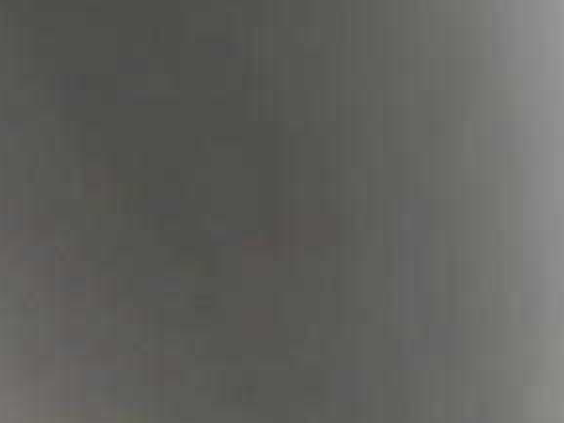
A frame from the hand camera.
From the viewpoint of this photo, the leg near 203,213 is 6 cm away.
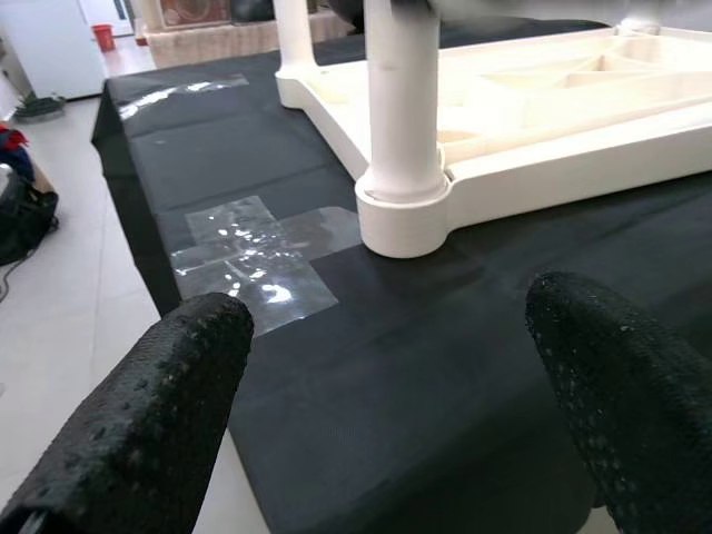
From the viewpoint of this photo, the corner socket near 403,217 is 25 cm away.
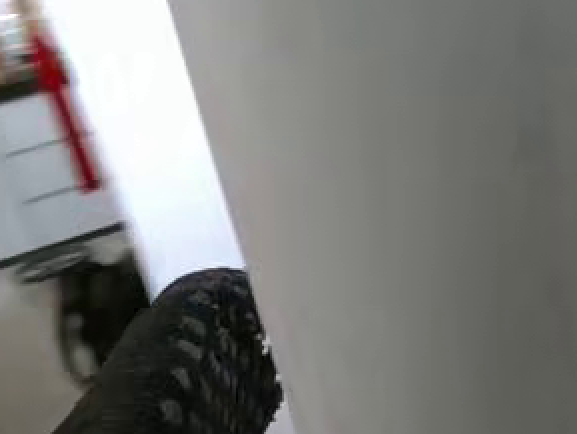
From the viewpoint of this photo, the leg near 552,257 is 5 cm away.
